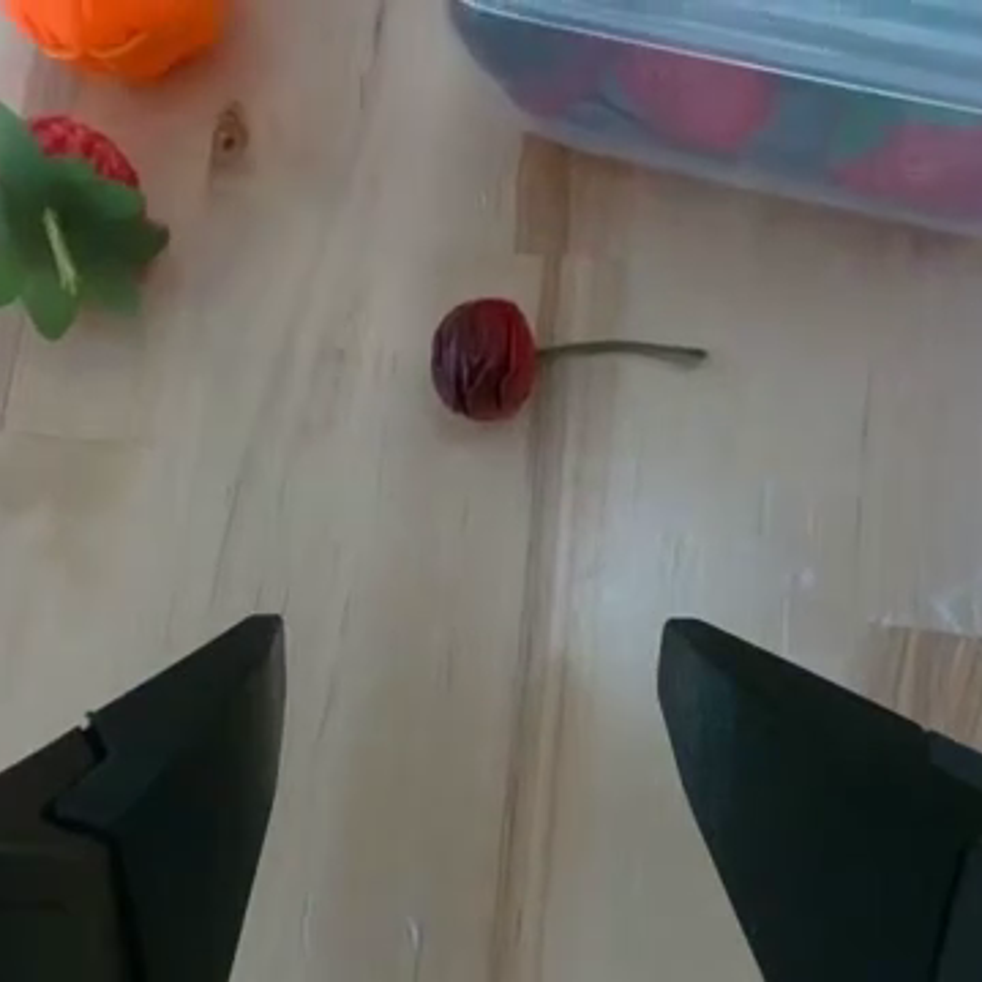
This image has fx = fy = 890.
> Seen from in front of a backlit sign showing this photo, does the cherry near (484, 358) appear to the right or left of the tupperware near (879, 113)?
left
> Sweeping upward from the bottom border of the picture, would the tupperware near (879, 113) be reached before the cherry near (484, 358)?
no
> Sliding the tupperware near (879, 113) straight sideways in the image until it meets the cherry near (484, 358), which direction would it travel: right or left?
left
